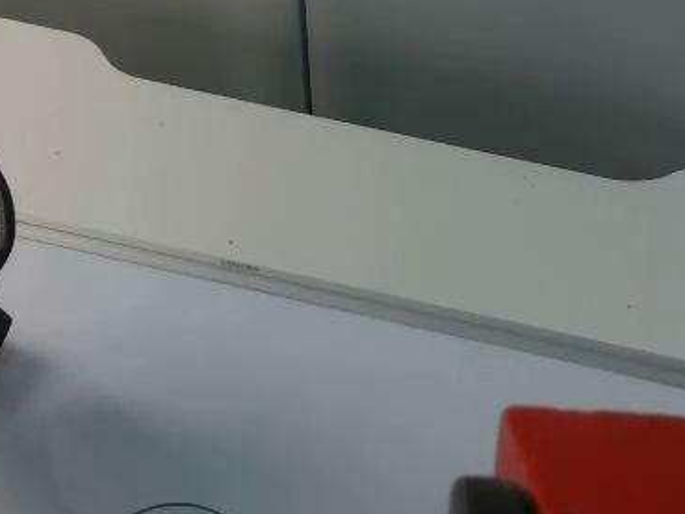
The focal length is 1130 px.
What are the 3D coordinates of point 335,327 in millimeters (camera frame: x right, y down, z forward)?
(-4, 38, 601)

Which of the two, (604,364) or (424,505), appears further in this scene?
(604,364)

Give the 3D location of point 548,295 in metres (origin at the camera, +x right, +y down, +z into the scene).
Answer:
(0.114, 0.022, 0.626)

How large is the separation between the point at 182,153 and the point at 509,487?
0.610m

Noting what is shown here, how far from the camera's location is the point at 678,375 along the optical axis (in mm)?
580

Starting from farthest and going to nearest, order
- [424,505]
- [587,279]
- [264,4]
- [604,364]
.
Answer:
1. [264,4]
2. [587,279]
3. [604,364]
4. [424,505]

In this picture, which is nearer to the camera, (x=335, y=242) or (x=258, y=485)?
(x=258, y=485)

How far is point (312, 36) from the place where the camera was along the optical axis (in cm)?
76.0

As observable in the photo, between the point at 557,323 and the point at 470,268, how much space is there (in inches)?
2.34

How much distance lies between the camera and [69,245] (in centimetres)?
64.3

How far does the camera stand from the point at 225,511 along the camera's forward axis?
1.734ft

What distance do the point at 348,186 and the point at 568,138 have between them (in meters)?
0.162

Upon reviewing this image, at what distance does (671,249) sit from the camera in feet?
2.128

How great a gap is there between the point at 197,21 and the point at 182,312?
26.7 cm

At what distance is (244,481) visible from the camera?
539 millimetres

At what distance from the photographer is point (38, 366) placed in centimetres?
58.6

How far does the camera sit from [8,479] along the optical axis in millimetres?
542

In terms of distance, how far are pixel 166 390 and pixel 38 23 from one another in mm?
397

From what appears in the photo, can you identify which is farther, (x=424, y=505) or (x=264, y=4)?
(x=264, y=4)

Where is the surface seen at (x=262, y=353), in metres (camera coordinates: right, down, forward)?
(-0.042, 0.051, 0.590)

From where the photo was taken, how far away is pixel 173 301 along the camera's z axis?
2.016ft

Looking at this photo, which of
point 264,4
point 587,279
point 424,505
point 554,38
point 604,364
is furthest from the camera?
point 264,4

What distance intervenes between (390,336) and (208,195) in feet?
0.513
